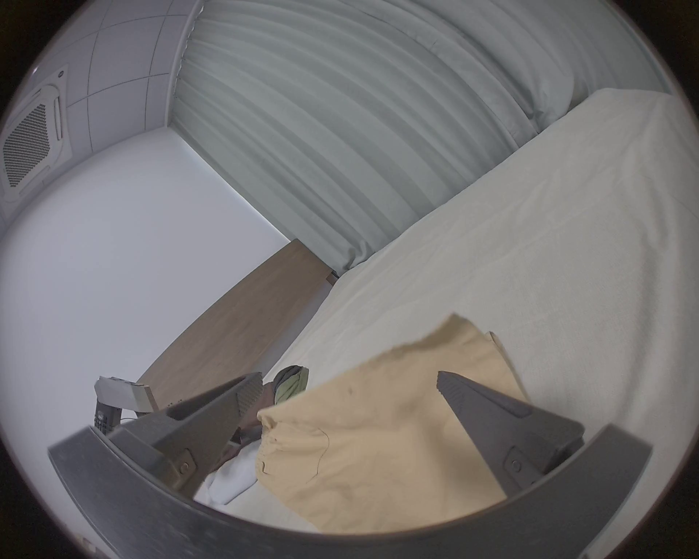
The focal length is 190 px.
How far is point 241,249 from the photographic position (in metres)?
1.21

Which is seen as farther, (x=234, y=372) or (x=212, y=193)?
(x=212, y=193)

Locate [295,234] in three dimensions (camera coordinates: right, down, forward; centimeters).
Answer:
(-39.5, -34.2, 135.9)

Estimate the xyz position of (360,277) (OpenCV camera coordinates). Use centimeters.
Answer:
(6.4, -1.6, 97.3)

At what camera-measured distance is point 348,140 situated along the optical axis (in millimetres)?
850

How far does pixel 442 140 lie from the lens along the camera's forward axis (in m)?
0.68

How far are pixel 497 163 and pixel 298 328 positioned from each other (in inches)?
54.92

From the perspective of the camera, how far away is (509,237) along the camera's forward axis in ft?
0.94

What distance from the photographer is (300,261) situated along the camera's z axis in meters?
1.37

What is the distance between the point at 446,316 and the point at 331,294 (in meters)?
0.96

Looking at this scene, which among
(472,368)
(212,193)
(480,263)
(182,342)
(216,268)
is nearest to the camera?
(472,368)

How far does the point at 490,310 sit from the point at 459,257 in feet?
0.65

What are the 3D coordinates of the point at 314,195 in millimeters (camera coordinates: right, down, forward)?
(-223, -555, 1163)

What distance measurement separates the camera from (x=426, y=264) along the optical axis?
1.658 ft

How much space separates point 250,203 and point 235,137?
1.723ft

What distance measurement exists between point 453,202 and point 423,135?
0.34 meters

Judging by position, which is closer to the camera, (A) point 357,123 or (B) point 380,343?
(B) point 380,343

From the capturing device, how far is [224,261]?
1117 mm

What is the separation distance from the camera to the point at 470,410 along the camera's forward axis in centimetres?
6.0

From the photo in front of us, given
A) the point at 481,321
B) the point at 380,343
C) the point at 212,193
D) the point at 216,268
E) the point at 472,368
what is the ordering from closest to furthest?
the point at 472,368 < the point at 481,321 < the point at 380,343 < the point at 216,268 < the point at 212,193

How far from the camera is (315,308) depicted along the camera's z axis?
4.145 feet

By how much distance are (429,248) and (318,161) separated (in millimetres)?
862

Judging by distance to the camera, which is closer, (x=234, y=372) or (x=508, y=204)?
(x=508, y=204)
